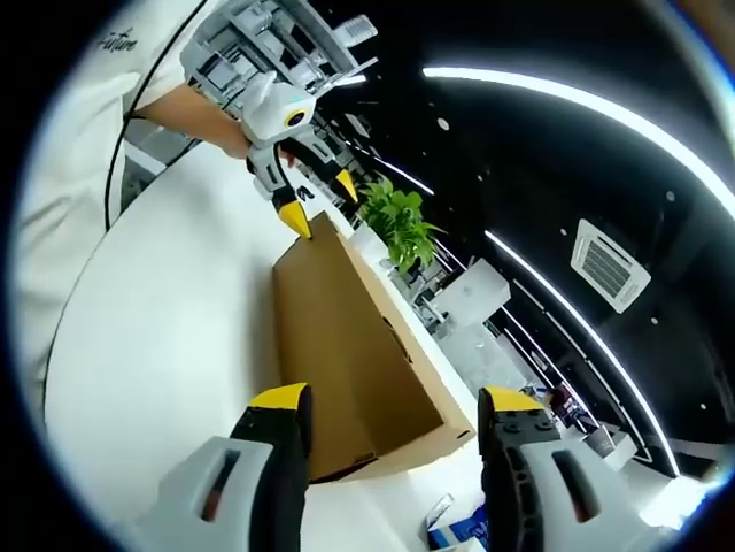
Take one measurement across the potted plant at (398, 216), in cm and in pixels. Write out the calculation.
Physical span ≈ 24.4 cm
Opposite edges: (383, 258), (407, 193)
Apparent span = √((407 − 383)² + (258 − 193)²) = 69 px
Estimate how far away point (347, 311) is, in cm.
18.3
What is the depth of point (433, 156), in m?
3.95
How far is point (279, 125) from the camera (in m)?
0.20
